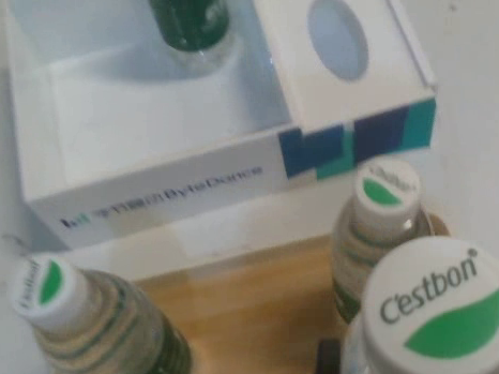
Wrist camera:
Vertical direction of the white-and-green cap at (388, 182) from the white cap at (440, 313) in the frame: up
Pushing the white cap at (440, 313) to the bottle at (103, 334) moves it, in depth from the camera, farther
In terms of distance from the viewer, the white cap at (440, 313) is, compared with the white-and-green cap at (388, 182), closer.
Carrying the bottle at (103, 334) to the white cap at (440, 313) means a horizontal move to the right in the frame.
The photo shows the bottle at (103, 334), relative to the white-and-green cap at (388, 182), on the left.
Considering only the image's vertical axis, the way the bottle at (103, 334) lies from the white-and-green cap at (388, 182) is down.
